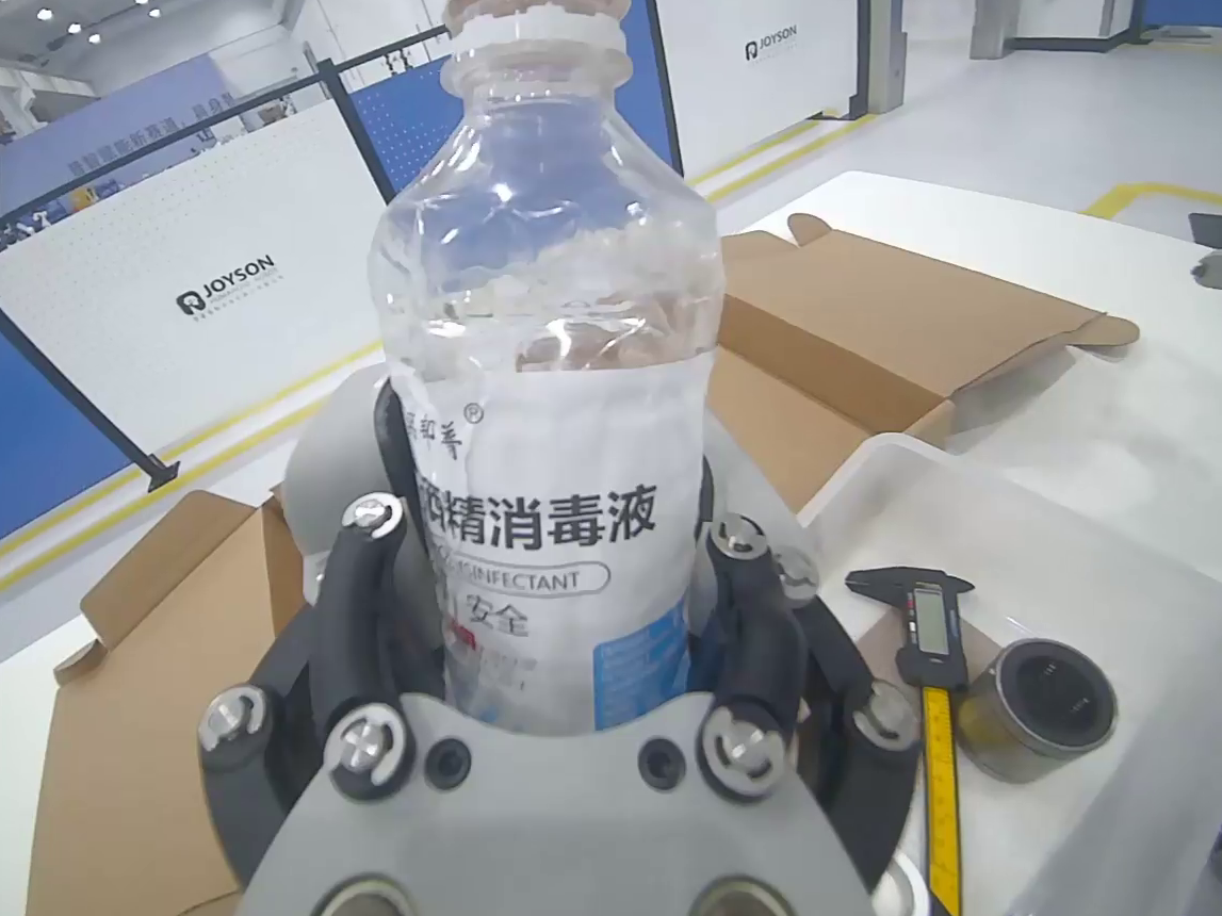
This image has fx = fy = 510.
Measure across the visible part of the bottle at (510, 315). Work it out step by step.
Physical size ≈ 6.2 cm
Edge pixels: (382, 338), (725, 279)
Size in pixels = √((725 - 382)² + (338 - 279)²) = 348 px
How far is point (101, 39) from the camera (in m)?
3.440
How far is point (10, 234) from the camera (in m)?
1.678
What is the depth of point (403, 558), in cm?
9.4
